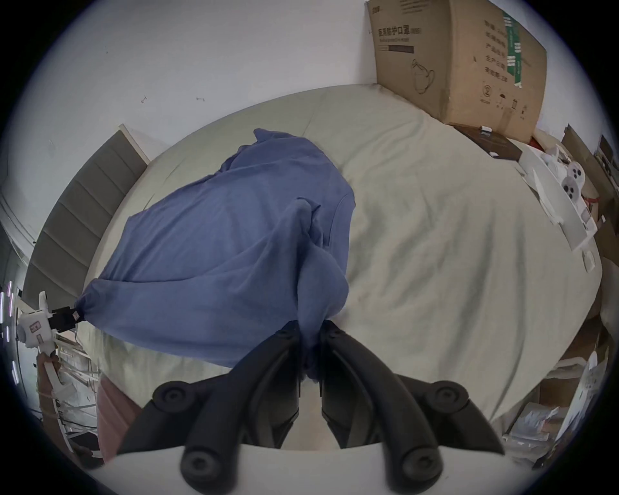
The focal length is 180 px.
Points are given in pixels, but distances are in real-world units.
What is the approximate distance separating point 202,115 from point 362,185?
1046 mm

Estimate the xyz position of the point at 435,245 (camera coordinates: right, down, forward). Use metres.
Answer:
(0.150, -0.003, 0.185)

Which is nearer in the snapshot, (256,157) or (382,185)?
(382,185)

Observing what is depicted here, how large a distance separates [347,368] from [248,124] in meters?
0.710

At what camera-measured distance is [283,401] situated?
63mm

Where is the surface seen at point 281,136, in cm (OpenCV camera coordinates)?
(-6.1, -24.4, 35.0)

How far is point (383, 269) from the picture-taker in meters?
0.186

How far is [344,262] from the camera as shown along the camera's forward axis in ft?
0.644

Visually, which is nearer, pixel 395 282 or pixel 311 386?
pixel 311 386

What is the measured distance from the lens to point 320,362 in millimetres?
84

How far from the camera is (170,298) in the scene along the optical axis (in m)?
0.216

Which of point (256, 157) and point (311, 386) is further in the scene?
point (256, 157)

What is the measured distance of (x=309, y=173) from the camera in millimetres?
272

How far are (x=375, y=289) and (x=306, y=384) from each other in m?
0.118

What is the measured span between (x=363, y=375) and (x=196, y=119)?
1226 millimetres

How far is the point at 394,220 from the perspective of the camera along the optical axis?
0.701ft

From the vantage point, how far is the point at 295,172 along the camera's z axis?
0.914ft

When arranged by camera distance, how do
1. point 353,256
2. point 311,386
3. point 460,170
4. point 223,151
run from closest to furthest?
1. point 311,386
2. point 353,256
3. point 460,170
4. point 223,151

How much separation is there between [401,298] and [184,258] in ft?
1.009

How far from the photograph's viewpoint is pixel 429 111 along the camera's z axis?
37.8 cm

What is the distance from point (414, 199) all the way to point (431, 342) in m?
0.184

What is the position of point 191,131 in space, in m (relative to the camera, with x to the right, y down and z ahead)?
(-0.697, -0.690, 0.788)

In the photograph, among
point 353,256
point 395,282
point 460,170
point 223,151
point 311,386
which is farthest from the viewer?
point 223,151
